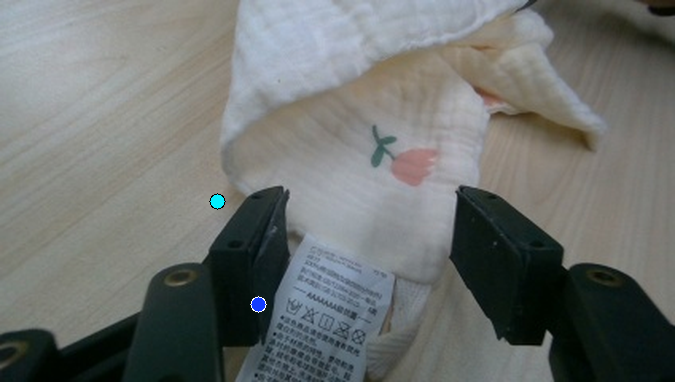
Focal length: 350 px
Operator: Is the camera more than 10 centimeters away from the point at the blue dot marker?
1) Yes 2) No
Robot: 2
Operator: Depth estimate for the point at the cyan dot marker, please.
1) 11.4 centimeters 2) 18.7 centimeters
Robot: 1
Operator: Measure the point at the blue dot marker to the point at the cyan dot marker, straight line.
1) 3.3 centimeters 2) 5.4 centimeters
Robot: 2
